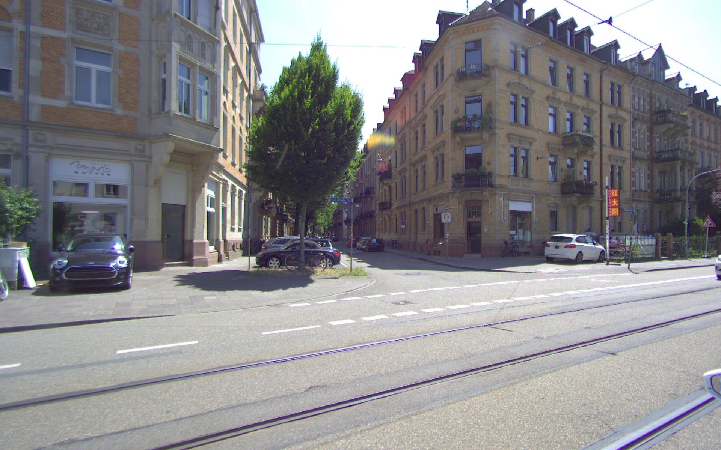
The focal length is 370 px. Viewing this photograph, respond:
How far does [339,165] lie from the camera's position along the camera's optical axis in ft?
47.2

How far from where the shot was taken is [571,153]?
97.9 ft

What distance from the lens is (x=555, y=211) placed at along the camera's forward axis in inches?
1130

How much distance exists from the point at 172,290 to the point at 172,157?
29.3 feet

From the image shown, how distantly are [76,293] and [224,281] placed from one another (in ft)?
10.9

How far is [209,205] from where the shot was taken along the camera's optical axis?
64.4 feet

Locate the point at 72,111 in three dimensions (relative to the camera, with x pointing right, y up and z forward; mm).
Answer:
(-10524, 4059, 13395)

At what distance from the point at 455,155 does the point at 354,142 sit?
42.7 ft

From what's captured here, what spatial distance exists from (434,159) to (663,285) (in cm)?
2075

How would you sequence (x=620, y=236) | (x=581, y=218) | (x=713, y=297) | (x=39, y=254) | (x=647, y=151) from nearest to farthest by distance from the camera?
(x=713, y=297), (x=39, y=254), (x=620, y=236), (x=581, y=218), (x=647, y=151)

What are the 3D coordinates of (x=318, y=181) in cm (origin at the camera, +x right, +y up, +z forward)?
(-179, 177, 1473)

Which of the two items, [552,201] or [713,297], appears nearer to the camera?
[713,297]

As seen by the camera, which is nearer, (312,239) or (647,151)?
(312,239)

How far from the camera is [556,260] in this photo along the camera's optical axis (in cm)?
1909

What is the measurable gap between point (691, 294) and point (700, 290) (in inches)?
43.1

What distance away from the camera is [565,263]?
17518 millimetres

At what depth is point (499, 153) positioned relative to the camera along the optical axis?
2507 centimetres

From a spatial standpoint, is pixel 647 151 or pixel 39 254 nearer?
pixel 39 254

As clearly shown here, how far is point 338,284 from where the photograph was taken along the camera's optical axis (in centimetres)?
1078

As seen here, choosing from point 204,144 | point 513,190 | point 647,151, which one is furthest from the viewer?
point 647,151

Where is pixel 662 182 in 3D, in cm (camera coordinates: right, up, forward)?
(2873, 415, 3549)

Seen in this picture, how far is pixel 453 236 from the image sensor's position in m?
25.8

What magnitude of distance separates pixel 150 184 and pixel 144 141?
5.34 feet
